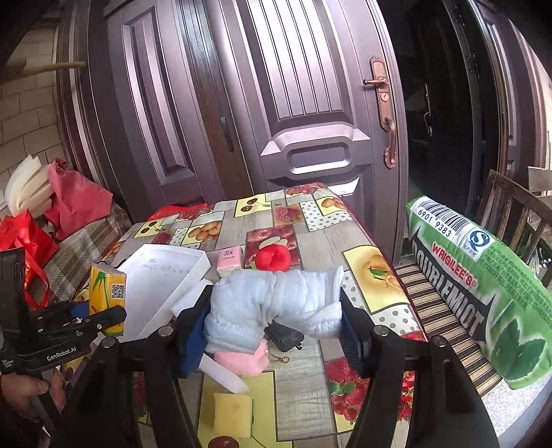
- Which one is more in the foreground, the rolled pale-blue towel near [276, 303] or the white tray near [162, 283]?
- the rolled pale-blue towel
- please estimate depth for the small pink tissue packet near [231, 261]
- 42.9 centimeters
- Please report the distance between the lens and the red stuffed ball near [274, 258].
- 38.7 centimeters
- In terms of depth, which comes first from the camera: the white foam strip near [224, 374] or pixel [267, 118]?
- the white foam strip near [224, 374]
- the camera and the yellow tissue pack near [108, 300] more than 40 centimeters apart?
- no
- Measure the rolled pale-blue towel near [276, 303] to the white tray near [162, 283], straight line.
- 43.9 centimeters
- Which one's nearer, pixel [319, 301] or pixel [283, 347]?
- pixel [319, 301]
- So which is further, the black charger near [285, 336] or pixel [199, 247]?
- pixel [199, 247]
